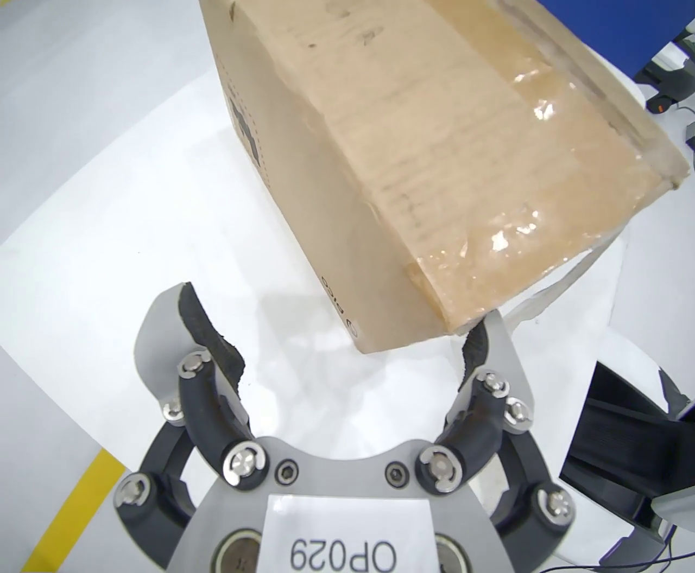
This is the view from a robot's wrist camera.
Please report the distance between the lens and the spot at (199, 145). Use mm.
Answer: ~287 millimeters
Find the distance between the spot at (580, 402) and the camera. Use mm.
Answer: ~270 millimeters
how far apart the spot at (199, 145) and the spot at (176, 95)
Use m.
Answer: ~0.082 meters
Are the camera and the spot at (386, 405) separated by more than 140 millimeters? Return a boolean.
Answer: true
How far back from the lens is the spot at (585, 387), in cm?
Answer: ~27.5 centimeters
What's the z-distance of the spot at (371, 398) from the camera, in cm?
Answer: ~24.0 centimeters
